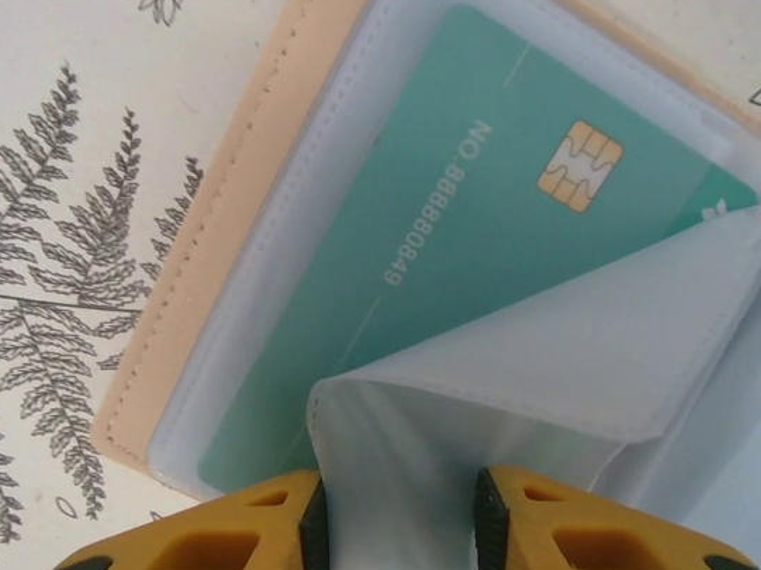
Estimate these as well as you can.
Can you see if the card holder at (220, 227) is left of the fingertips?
Yes.
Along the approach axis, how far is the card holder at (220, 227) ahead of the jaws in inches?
0.9
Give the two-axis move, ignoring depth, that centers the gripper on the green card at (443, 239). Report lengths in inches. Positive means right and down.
[0.2, -1.7]
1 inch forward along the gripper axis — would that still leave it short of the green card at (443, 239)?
No.
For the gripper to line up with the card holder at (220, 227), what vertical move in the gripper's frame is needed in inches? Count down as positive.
-1.6
